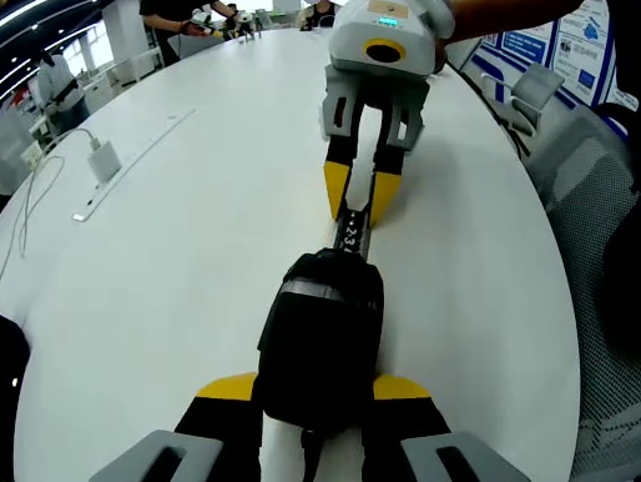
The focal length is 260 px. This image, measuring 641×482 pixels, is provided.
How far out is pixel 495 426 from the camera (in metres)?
0.127

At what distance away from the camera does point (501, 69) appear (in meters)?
2.009

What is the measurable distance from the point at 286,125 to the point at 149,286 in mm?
283

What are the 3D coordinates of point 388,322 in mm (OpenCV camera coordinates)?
(50, 60, 183)

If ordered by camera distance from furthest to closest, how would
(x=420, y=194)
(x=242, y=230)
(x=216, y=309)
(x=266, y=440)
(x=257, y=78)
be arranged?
(x=257, y=78), (x=420, y=194), (x=242, y=230), (x=216, y=309), (x=266, y=440)

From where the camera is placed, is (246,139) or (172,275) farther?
(246,139)

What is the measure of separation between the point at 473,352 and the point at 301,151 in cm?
28.2

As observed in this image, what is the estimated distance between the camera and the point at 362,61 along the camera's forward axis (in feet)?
0.515

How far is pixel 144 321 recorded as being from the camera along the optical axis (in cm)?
17.9

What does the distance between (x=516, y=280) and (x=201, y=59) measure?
1.295m

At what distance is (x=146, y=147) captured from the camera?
0.356 m

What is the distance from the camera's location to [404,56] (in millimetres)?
138

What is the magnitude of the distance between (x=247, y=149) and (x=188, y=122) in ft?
0.613

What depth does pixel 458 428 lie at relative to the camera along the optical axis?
0.132 meters

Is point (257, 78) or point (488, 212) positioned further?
point (257, 78)

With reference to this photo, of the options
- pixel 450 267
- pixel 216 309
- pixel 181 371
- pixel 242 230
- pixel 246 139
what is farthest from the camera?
pixel 246 139

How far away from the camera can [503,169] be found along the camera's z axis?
0.995 ft

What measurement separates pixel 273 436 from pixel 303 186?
227mm

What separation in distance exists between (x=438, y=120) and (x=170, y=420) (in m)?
0.519

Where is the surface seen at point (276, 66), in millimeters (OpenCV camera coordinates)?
(-122, -488, 615)

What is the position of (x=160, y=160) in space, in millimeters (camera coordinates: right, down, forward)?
(-235, -121, 325)

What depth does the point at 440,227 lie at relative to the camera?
236mm
